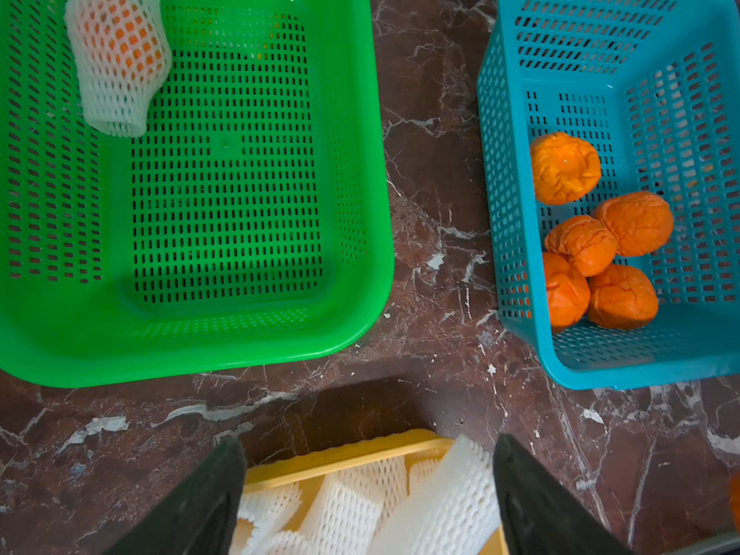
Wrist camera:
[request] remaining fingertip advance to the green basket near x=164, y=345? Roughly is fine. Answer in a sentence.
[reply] The remaining forward travel before the fingers are even with the green basket near x=164, y=345 is 0.10 meters.
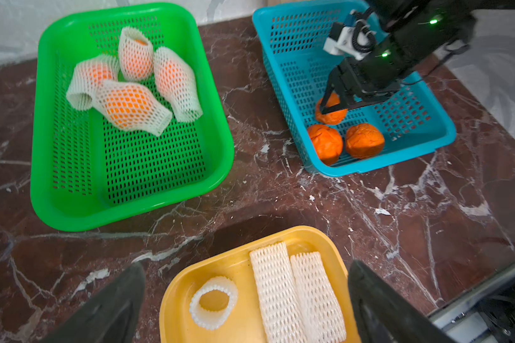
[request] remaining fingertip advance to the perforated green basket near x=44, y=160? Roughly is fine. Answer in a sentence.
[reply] The remaining forward travel before the fingers are even with the perforated green basket near x=44, y=160 is 0.19 meters.
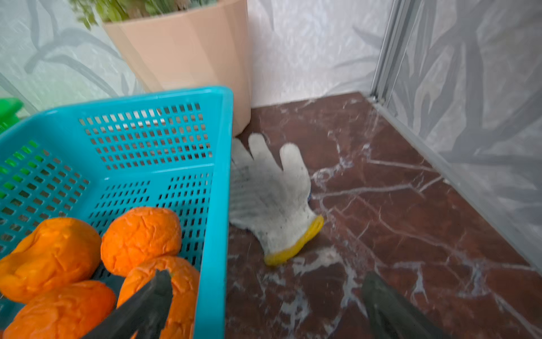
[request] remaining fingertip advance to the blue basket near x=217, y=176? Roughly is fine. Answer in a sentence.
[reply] The remaining forward travel before the fingers are even with the blue basket near x=217, y=176 is 0.06 meters.
